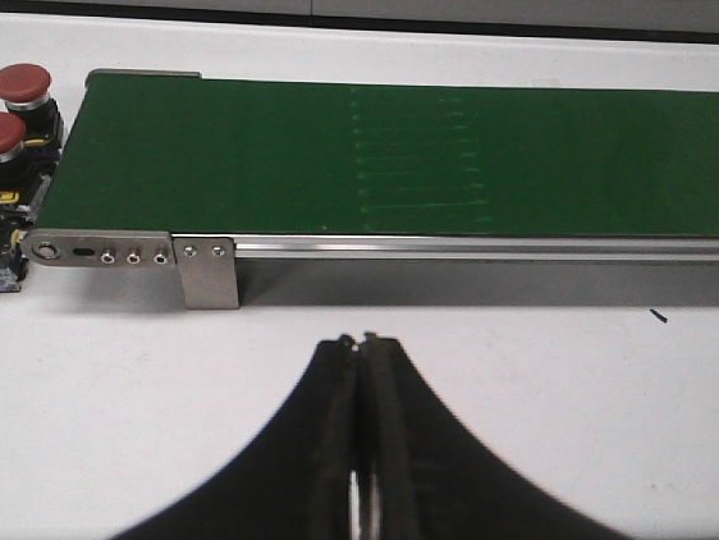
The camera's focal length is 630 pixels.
Estimate how far from the lens the surface at (x=271, y=307) is. Give it in centimeters.
40.8 centimetres
Of the two, the surface at (x=417, y=422) and the surface at (x=181, y=333), which is closest to the camera?
The surface at (x=417, y=422)
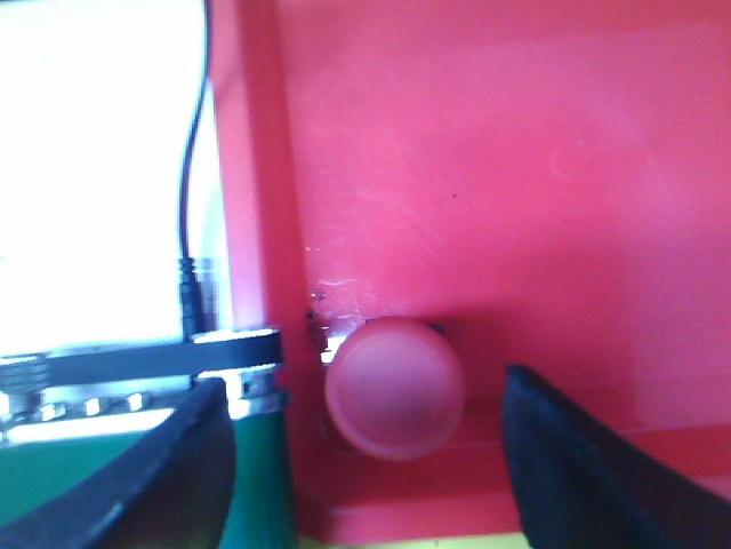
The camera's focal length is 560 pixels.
Estimate how far from the lens the surface at (x=539, y=211) is. Give it in centimeters.
23.1 centimetres
Of the two, the surface at (x=157, y=471) and the surface at (x=234, y=148), which is closest to the camera?
The surface at (x=157, y=471)
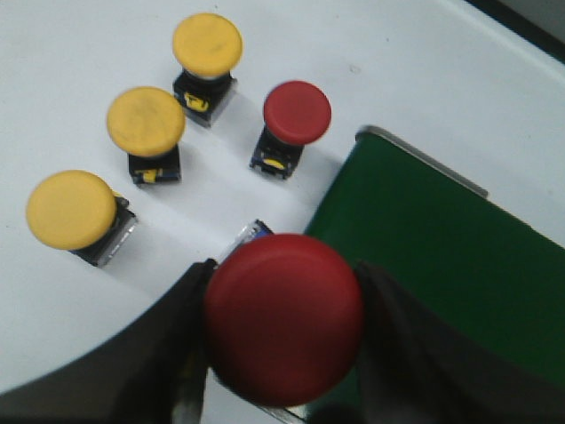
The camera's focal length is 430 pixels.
Estimate how far from the lens the surface at (x=237, y=256) is. Give it in centimeters.
10.6 centimetres
Of the two, the surface at (x=54, y=298) and the surface at (x=230, y=259), which is closest to the camera?
The surface at (x=230, y=259)
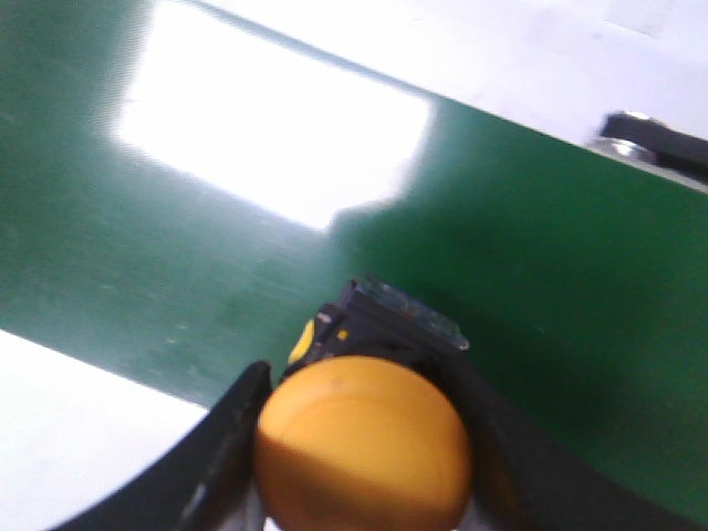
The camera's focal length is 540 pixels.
Estimate how far from the lens the surface at (x=312, y=215) is. Give it in centimeters.
21.3 centimetres
Of the two, the surface at (x=457, y=31) and the surface at (x=352, y=472), which is closest to the camera?
The surface at (x=352, y=472)
